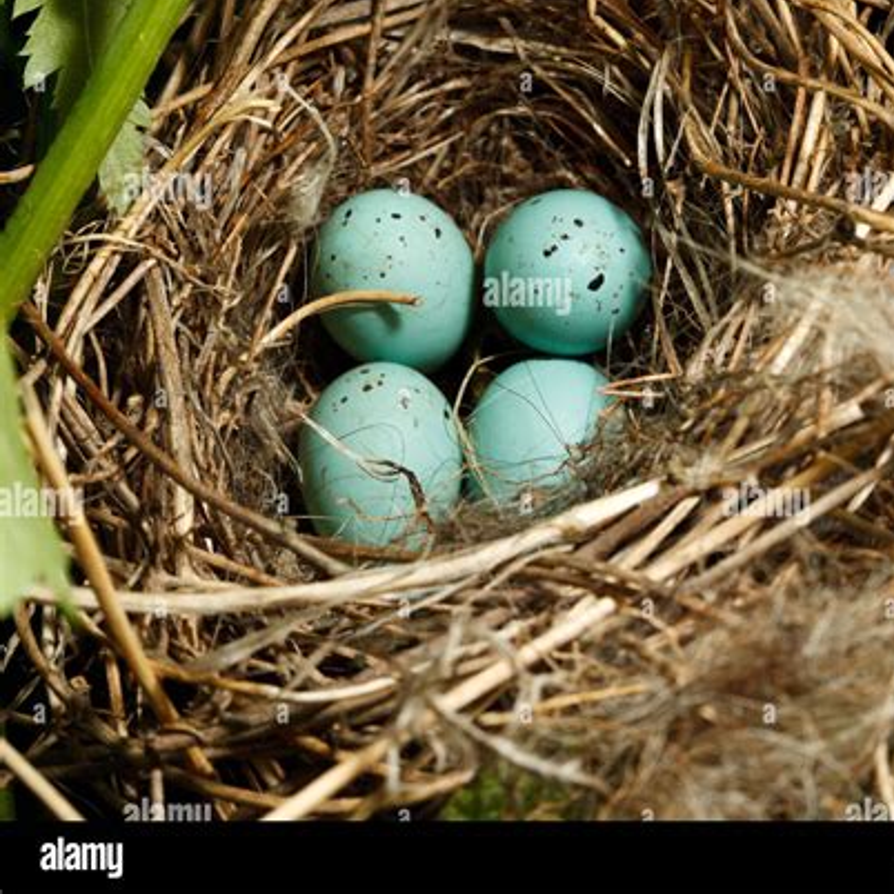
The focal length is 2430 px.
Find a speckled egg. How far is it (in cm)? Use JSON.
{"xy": [379, 457], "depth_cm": 26.6}
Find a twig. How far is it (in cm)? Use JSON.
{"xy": [170, 461], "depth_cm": 24.0}
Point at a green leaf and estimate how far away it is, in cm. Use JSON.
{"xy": [81, 18], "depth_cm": 25.6}
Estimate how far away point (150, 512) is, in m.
0.251
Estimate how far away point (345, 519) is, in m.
0.265
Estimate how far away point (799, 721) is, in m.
0.211
